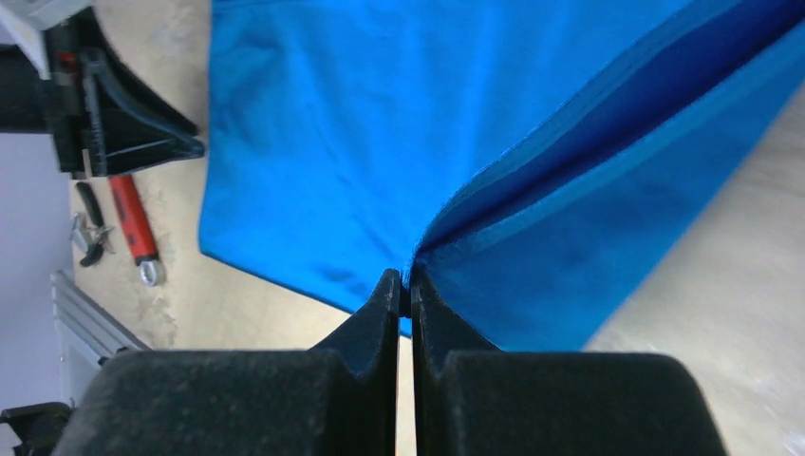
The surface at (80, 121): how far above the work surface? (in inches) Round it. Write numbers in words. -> four inches
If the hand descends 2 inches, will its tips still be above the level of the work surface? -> yep
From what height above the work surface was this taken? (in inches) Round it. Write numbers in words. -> nine inches
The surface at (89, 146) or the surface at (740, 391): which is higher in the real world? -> the surface at (89, 146)
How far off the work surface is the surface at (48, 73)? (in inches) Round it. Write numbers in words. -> five inches
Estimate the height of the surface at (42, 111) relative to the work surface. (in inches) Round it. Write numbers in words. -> five inches
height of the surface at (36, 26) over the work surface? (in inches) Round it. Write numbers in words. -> five inches
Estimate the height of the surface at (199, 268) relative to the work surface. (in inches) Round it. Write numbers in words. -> zero inches
